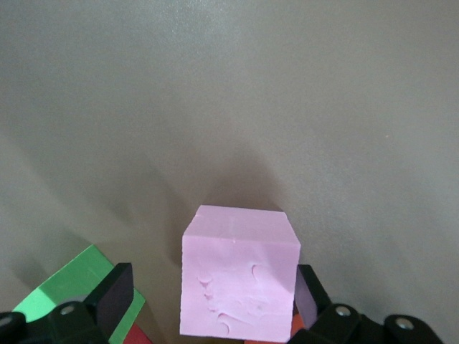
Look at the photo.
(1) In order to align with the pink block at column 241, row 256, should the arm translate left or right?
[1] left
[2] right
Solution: [2] right
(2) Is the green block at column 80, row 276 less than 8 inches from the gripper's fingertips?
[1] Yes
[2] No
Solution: [1] Yes
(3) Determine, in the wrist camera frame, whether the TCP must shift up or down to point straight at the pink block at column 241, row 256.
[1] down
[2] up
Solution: [2] up
